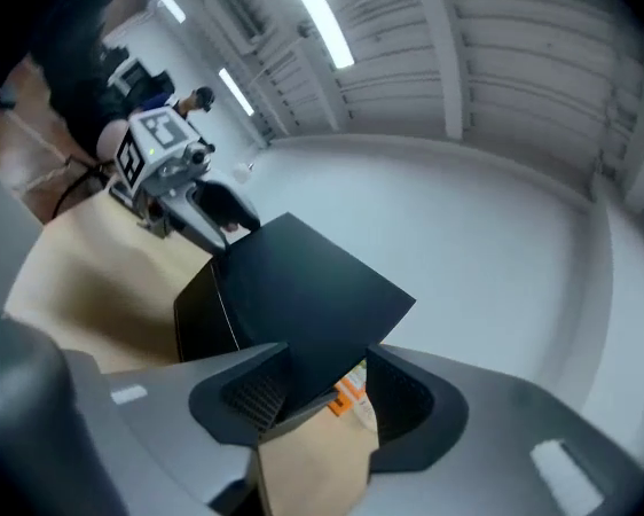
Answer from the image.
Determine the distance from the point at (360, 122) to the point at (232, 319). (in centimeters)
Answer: 287.6cm
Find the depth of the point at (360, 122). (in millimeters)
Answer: 2098mm
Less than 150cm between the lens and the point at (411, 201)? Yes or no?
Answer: Yes
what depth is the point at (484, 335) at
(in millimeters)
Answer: 569mm
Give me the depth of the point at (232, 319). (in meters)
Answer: 0.138m
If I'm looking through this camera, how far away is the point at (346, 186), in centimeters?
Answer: 156.6cm
